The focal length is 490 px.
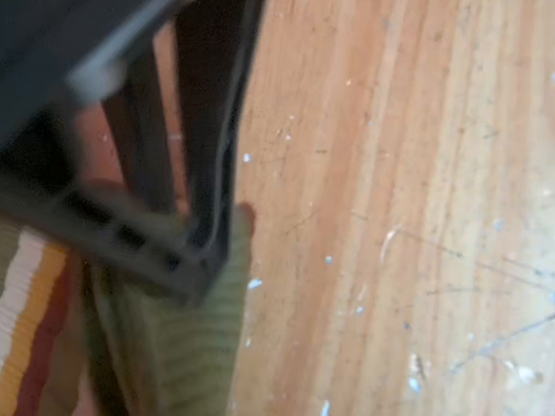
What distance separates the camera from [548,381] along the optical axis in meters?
0.124

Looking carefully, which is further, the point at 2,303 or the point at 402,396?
the point at 2,303

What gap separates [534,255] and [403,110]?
0.046m

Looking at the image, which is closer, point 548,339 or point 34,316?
point 548,339

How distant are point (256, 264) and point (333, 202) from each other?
2.7 cm

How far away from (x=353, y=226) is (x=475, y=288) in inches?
1.23

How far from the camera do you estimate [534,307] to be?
0.128 m

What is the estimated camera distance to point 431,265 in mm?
134

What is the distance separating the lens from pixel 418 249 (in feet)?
0.444

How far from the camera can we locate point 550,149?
0.136 m

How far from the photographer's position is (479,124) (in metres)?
0.140

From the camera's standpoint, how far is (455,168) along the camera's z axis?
138 mm

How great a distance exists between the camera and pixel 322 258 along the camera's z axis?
0.139 metres

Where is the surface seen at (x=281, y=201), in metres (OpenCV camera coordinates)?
(0.000, -0.002, 0.145)

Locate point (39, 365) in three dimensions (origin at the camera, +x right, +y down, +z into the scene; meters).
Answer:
(-0.074, 0.046, 0.142)

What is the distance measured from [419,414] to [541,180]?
6.1 centimetres

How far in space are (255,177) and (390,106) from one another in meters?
0.041

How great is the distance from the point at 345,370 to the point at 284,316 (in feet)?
0.065

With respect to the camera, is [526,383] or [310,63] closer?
[526,383]

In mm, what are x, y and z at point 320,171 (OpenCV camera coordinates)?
(11, -10, 145)

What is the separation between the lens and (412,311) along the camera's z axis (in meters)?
0.132
